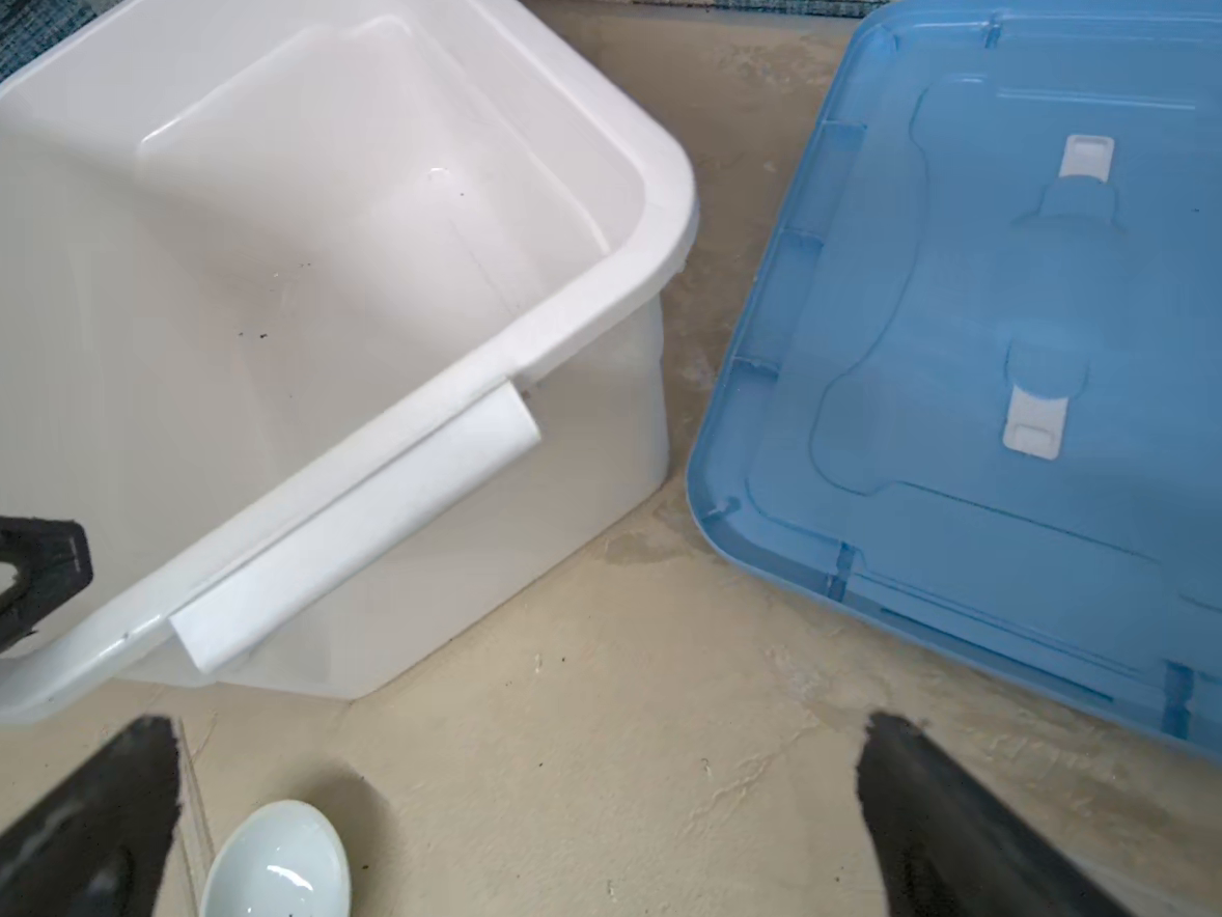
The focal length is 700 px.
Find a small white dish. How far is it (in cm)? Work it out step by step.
Location: (278, 883)
Edge pixels: (201, 898), (350, 898)
Span in the image = 350 - 201 = 149 px
Actual span ≈ 6.1 cm
Distance = focal length · actual span / span in the image = 700 · 6.1 / 149 = 28.7 cm
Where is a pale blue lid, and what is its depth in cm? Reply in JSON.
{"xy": [1108, 420], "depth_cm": 27.6}
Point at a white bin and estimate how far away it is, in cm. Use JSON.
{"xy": [327, 222], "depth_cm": 45.7}
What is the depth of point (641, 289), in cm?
17.7
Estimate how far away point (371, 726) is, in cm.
31.6
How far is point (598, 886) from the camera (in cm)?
26.0
